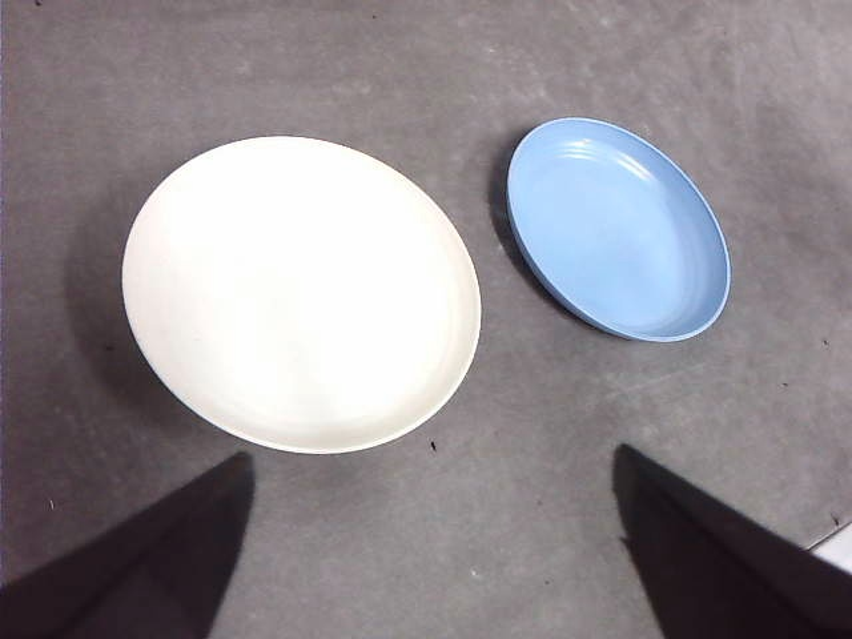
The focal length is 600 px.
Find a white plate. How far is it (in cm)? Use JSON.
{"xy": [302, 294], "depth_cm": 37.0}
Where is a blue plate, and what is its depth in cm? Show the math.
Position in the image: (621, 225)
Endpoints: (522, 139), (710, 327)
Apparent size = sqrt((710 - 522)^2 + (327 - 139)^2) = 266 px
Real size: about 20.4 cm
Distance from the camera = focal length * real size / apparent size = 600 * 20.4 / 266 = 46.0 cm
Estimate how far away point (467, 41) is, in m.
0.534
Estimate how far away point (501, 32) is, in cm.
55.7
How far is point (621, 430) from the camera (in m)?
0.417
